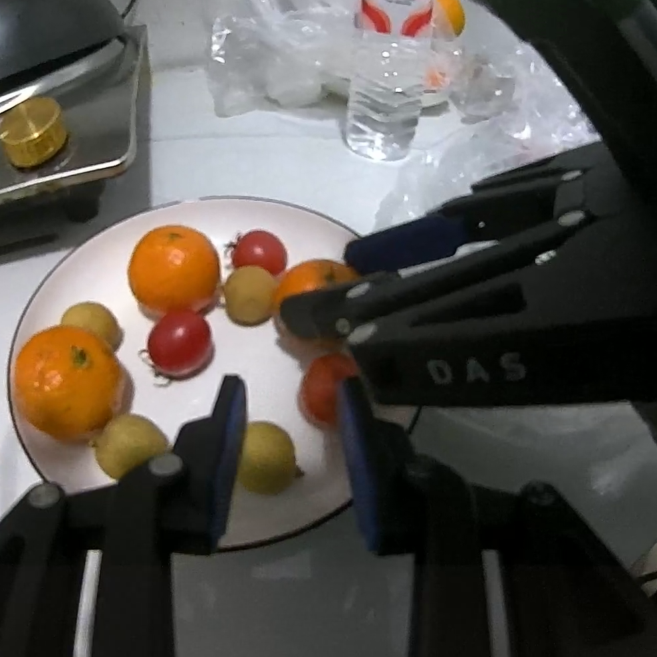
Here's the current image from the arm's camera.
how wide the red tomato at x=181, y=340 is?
0.03 m
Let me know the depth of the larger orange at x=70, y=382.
0.12 m
